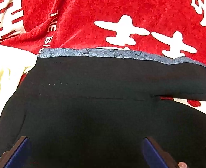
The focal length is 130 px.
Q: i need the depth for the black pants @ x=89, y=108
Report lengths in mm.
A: 195 millimeters.
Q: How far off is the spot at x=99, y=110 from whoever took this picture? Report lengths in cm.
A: 19.5 centimeters.
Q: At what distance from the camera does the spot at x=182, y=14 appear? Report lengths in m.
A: 0.337 meters.
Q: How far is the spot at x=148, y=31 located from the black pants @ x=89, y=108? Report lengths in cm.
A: 32.3 centimeters.
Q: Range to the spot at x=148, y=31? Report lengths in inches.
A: 15.0 inches.
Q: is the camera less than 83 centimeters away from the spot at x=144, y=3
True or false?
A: True.
